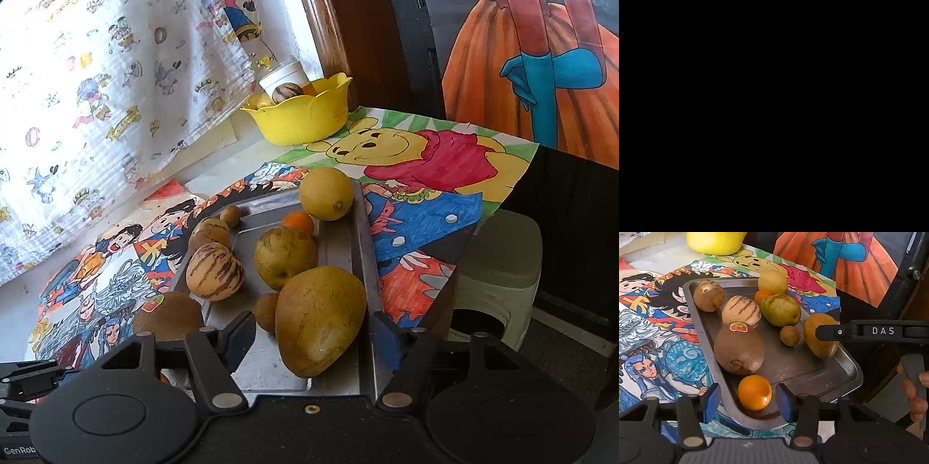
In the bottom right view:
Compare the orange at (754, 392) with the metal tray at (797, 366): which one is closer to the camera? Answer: The orange
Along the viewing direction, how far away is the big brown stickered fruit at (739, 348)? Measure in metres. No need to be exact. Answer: About 0.18 metres
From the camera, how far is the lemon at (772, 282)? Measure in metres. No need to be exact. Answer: About 0.33 metres
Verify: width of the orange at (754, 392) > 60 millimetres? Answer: Nope
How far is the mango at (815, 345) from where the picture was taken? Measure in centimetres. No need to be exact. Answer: About 24 centimetres
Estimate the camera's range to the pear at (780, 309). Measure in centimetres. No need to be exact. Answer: About 26 centimetres
